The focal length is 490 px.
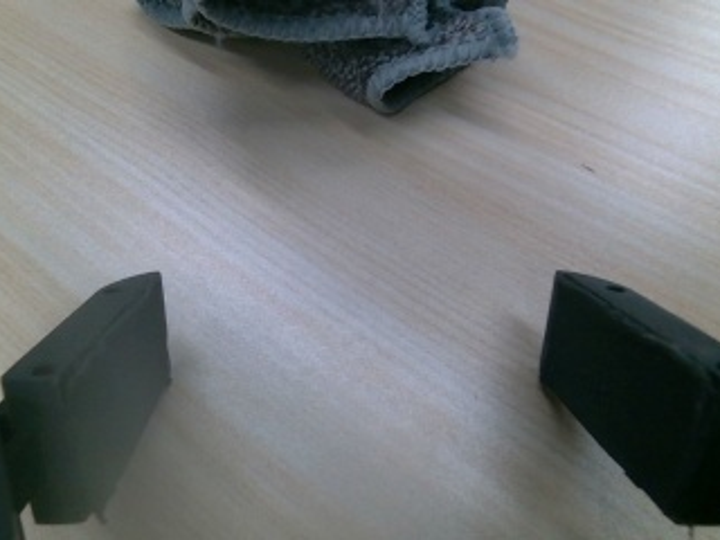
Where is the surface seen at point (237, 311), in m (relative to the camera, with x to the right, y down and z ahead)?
(-0.028, 0.009, 0.108)

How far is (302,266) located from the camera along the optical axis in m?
0.115

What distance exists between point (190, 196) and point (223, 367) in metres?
0.047

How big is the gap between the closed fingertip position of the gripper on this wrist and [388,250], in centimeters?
1.7

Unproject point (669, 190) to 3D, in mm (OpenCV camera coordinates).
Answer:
(80, -21, 135)

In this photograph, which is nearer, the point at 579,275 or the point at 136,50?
the point at 579,275

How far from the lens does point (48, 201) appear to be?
0.383ft

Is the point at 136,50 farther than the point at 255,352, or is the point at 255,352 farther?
the point at 136,50

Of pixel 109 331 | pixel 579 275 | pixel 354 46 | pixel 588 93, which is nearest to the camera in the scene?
pixel 109 331

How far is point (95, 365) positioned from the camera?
0.062m

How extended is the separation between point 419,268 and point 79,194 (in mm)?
88

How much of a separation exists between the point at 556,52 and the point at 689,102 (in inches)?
1.56

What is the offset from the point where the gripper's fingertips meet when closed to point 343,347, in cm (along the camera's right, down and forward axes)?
(-0.1, 0.8, -0.6)

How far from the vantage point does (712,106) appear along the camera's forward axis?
0.494 ft

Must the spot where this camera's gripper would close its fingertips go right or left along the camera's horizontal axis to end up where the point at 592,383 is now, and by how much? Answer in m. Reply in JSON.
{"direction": "right", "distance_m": 0.040}

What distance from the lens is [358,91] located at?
130mm

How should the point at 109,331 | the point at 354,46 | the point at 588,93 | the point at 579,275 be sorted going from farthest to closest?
the point at 588,93 → the point at 354,46 → the point at 579,275 → the point at 109,331

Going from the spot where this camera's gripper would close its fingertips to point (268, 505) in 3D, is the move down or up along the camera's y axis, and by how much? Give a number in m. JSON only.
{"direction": "down", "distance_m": 0.036}

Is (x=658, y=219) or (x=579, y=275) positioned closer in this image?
(x=579, y=275)

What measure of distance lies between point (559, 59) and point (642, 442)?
0.123 metres

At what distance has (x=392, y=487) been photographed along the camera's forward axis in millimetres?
94

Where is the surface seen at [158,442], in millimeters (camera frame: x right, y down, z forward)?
(-40, 34, 93)

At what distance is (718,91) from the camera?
0.154 m

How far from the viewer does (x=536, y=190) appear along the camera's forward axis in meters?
0.131

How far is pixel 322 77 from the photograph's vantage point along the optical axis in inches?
5.64

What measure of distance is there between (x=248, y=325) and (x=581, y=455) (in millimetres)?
73

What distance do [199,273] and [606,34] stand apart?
14.7 cm
